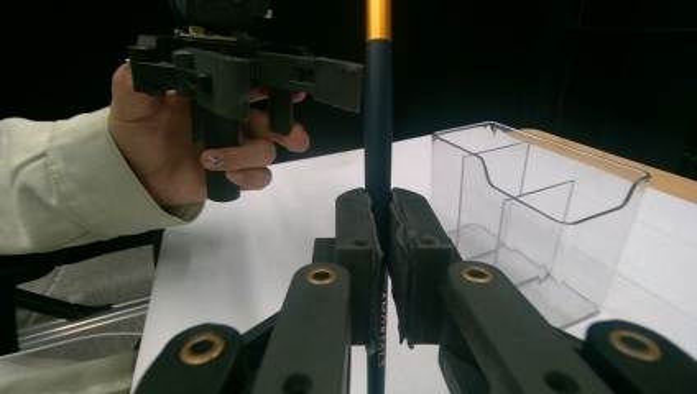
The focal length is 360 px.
Please tell me the depth of the spot at (203, 17) as seen from the camera. Report lengths in inches. Answer in JSON.
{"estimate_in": 8.4}
What's the camera depth reading for the spot at (546, 58)? Report lengths in inches. Answer in JSON.
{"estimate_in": 51.7}
Estimate the distance between the camera and the spot at (290, 112). Report lengths in inches. Answer in JSON.
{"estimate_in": 9.6}
Along the viewing direction, how far away is the spot at (459, 91)? Report lengths in inches. Answer in JSON.
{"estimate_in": 47.8}
Report the depth difference of the spot at (605, 94) with respect to the spot at (656, 248). Report lengths in inches. Answer in JSON.
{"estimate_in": 38.8}
Is the camera more than 9 in away from the spot at (691, 183)? Answer in JSON.
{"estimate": true}
